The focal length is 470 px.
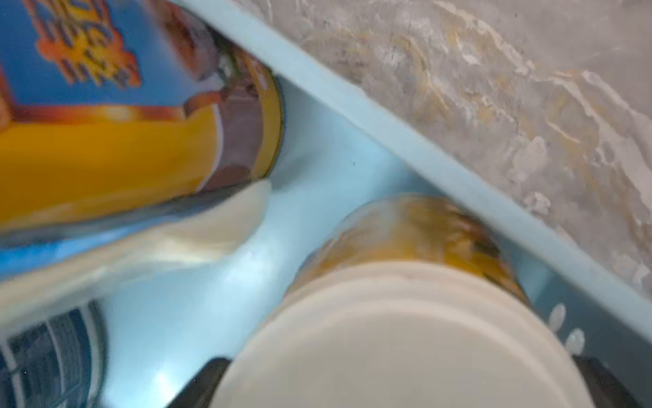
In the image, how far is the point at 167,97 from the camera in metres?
0.114

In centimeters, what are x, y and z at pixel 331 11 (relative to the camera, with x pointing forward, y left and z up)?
(16.8, -0.2, 6.7)

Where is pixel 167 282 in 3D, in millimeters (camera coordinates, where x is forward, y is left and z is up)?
(198, 57, -25)

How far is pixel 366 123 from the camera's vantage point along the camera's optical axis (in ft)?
0.280

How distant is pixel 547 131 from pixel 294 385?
0.124 m

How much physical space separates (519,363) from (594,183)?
111 millimetres

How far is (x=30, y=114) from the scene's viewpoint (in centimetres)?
8.4

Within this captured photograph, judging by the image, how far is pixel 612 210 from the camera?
153 mm

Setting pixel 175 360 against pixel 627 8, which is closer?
pixel 627 8

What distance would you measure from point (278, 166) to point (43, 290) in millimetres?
95

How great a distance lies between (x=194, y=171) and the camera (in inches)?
5.03

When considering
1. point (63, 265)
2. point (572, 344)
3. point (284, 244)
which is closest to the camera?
point (63, 265)

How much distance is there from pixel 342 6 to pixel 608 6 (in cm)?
9.6

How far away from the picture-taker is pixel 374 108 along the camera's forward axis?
8.5cm

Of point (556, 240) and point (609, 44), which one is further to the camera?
point (609, 44)

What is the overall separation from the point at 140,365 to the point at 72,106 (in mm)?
137

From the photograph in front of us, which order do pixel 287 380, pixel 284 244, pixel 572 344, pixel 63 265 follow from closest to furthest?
pixel 287 380 < pixel 63 265 < pixel 572 344 < pixel 284 244

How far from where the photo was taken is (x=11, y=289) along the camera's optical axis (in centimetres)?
8.9

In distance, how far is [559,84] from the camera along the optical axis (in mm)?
151

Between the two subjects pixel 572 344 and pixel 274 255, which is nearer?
pixel 572 344

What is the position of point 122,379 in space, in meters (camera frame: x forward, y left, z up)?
(0.209, 0.074, -0.059)

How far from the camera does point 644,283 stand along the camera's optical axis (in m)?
0.154
